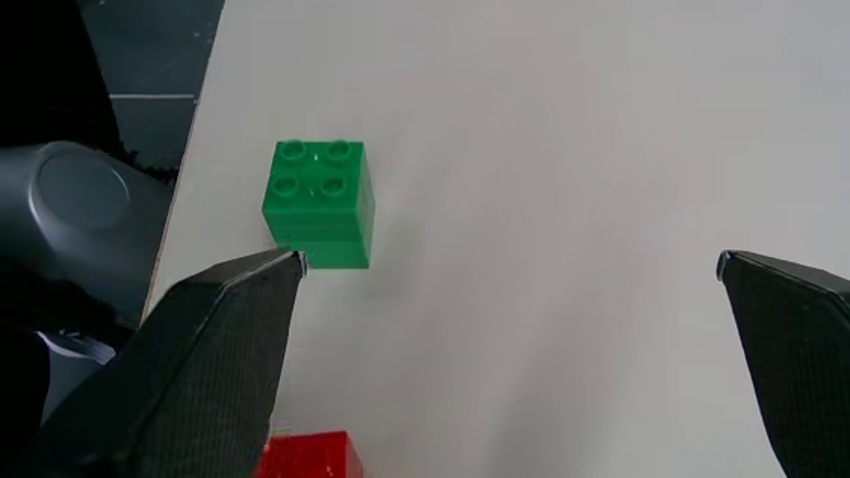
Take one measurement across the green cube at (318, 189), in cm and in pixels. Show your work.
Real size ~ 4.5 cm
Opposite edges: (318, 141), (318, 268)
Apparent size = 268 - 141 = 127 px
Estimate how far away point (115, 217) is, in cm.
37.5
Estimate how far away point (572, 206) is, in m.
0.23
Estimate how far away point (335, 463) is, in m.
0.15
